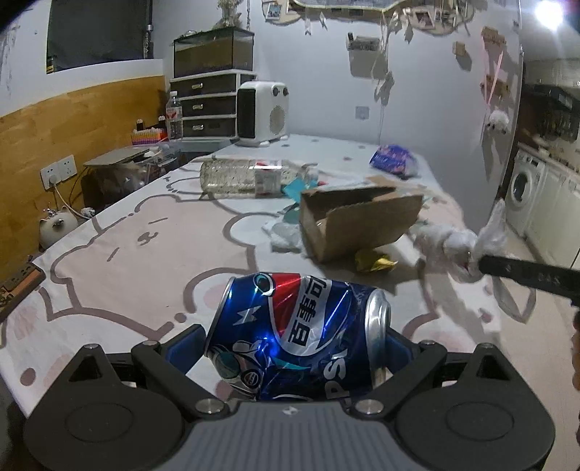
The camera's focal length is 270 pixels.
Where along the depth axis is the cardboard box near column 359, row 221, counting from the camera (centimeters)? 29.6 cm or so.
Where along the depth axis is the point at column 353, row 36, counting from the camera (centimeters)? 73.1 cm or so.
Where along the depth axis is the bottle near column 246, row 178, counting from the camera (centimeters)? 48.9 cm or so.
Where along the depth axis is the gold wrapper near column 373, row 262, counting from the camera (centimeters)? 30.1 cm or so.
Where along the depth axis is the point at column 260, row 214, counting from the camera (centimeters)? 44.3 cm or so.
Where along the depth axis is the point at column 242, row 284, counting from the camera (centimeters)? 13.8 cm or so.
